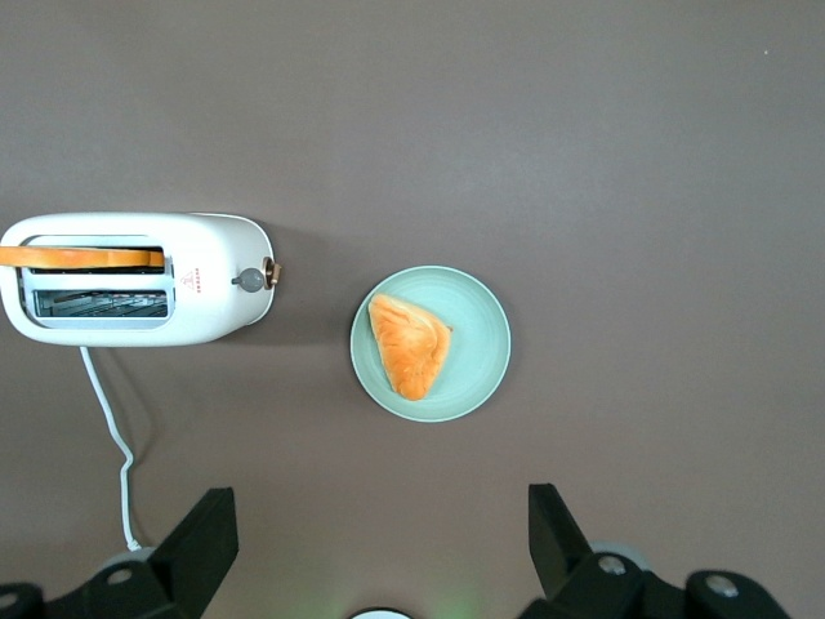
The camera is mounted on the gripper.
[request] Want to know: the bread slice at pixel (414,341) or the toaster at pixel (210,289), nearer the gripper tips?
(A) the toaster
(B) the bread slice
[reply] A
